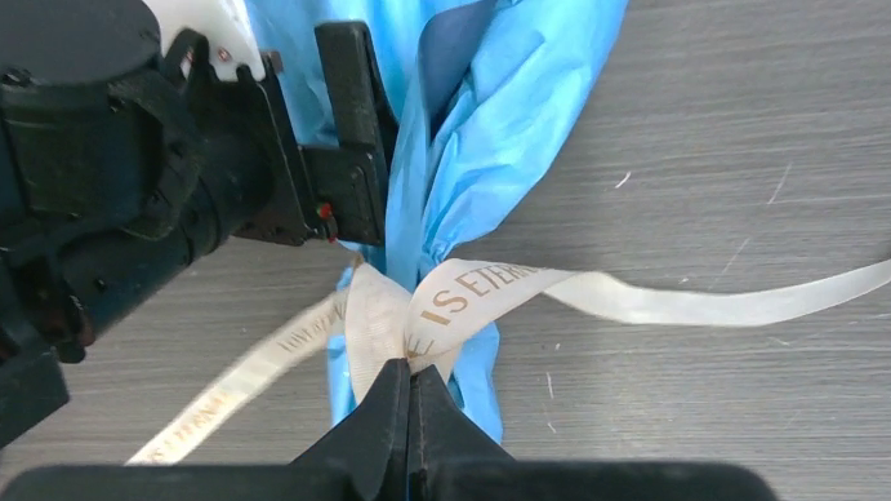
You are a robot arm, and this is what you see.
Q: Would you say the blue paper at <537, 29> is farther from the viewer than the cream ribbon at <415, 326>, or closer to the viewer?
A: farther
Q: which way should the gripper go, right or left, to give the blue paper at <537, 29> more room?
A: left
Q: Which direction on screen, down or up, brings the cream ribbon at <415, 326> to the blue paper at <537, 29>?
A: up
